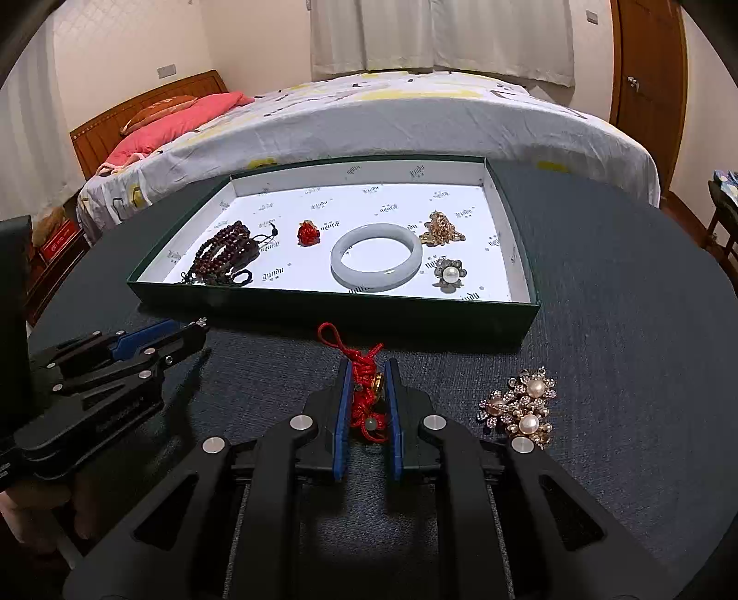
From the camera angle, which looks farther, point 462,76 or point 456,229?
point 462,76

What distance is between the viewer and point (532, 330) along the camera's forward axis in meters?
0.157

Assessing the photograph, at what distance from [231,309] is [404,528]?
168 mm

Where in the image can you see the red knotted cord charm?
(365,393)

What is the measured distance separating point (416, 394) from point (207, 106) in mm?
1663

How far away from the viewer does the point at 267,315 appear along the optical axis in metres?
0.176

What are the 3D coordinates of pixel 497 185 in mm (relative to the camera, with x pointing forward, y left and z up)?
(223, -115, 100)

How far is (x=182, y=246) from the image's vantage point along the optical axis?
0.877 ft

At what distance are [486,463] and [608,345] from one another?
15.0 centimetres

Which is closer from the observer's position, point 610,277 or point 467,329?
point 467,329

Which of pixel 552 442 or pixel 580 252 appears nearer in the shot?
pixel 552 442

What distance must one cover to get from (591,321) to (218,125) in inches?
40.85

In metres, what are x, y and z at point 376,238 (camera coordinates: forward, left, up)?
(0.235, -0.006, 0.049)

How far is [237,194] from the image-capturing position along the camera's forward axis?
34.8 cm

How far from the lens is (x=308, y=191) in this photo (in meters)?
0.319

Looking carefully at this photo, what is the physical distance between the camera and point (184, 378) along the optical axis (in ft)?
0.531

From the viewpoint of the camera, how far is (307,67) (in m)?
1.434

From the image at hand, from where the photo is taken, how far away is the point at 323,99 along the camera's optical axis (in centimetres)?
58.9
